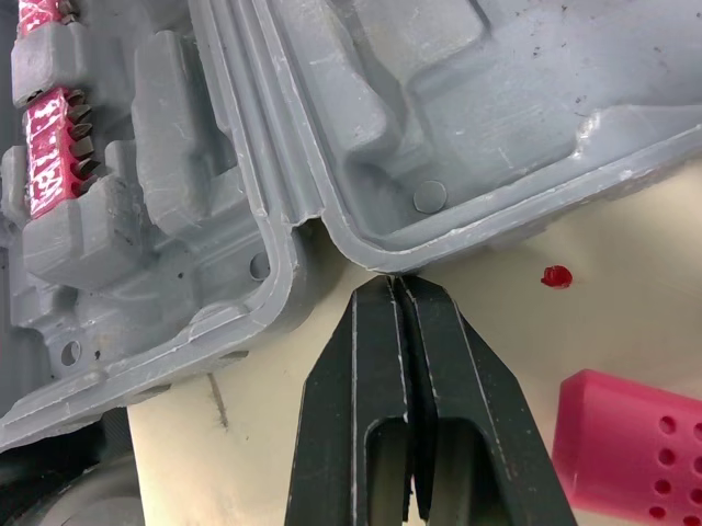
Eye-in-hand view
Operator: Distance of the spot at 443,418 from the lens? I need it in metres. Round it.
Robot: Around 0.06m
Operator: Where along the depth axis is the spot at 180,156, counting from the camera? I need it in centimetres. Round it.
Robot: Around 12cm
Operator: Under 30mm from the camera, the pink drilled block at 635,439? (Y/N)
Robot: N
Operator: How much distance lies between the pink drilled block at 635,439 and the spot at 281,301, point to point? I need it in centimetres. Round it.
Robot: Around 7cm
